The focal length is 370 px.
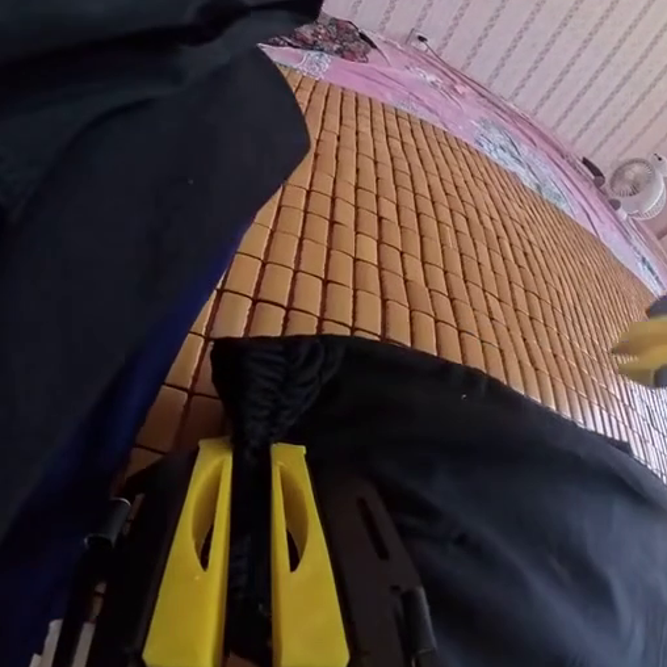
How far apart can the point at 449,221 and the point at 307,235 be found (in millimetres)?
207

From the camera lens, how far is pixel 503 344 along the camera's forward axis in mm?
348

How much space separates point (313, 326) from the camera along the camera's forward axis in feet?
0.875

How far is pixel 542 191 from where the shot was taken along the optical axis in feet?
2.624

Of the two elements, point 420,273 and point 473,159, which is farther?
point 473,159

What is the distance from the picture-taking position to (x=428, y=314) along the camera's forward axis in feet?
1.064

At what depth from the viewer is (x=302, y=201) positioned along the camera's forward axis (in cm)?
35.4

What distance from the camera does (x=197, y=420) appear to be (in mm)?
198

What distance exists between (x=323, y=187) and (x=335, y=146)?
4.44 inches

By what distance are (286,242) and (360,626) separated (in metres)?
0.288

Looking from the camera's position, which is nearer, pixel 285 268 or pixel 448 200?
pixel 285 268

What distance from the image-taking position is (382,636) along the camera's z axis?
54 mm

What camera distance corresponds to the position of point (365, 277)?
31.9cm

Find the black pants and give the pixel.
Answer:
(514,532)

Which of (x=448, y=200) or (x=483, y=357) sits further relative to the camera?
(x=448, y=200)

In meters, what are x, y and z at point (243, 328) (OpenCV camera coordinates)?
(-0.059, -0.004, 0.245)

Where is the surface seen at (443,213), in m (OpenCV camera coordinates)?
(0.134, -0.149, 0.448)

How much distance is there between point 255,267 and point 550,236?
0.570 metres

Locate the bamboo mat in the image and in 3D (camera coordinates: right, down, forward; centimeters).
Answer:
(408, 243), at (7.6, -9.1, 37.6)
